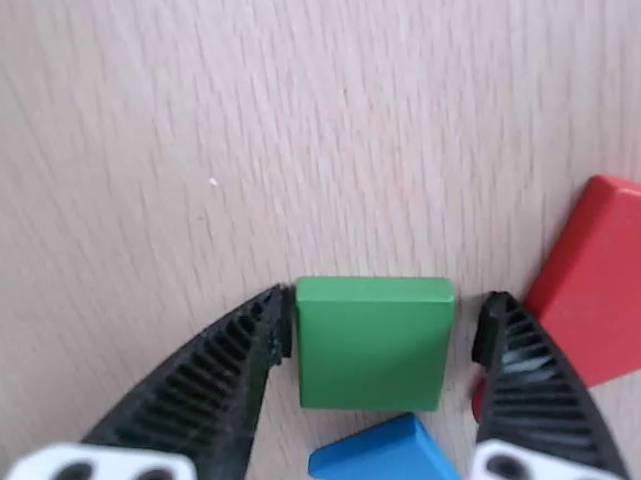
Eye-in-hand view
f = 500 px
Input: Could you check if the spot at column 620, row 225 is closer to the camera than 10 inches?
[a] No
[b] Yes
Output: [b]
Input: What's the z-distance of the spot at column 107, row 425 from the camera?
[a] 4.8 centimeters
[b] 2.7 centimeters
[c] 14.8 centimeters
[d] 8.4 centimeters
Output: [d]
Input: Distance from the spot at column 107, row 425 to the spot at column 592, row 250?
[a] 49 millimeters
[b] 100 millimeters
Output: [b]
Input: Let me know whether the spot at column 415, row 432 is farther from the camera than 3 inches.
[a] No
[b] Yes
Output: [b]
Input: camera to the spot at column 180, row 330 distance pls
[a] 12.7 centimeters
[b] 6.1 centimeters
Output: [a]
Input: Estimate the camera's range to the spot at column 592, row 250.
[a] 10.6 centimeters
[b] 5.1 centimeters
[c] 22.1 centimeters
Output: [a]
